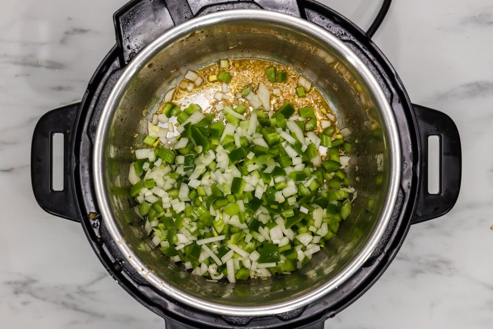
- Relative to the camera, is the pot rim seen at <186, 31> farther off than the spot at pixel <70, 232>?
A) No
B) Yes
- A
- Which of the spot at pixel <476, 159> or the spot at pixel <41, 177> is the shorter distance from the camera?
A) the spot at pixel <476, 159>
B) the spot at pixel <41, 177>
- B
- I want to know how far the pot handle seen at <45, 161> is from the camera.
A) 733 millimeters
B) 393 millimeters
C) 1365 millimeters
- B
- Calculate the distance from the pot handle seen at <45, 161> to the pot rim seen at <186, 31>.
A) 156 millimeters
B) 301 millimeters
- A
